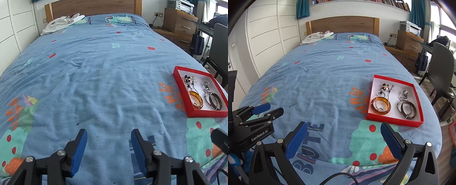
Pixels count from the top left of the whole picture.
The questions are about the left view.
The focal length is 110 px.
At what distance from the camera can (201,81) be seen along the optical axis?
1.217ft

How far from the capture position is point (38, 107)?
0.282m

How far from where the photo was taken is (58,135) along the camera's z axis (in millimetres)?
227

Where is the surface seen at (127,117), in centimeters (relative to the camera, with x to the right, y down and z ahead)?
(3.2, 5.9, 26.2)

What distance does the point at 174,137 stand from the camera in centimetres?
21.9

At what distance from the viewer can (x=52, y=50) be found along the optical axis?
1.922 feet

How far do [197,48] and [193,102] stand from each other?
65.45 inches

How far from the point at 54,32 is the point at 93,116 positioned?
1337 mm

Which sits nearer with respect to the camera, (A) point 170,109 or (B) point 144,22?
(A) point 170,109

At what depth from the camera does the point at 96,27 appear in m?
0.996

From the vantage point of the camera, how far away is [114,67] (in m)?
0.410

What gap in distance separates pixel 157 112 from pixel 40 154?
305 mm

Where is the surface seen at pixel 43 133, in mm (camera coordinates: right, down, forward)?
(-180, 100, 228)

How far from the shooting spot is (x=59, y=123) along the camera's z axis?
0.824 ft

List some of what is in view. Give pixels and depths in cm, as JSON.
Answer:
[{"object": "bedspread", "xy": [92, 81], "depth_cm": 35.3}]

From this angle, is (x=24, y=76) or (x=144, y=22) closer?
(x=24, y=76)

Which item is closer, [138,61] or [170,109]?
[170,109]

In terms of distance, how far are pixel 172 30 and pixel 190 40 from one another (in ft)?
1.295
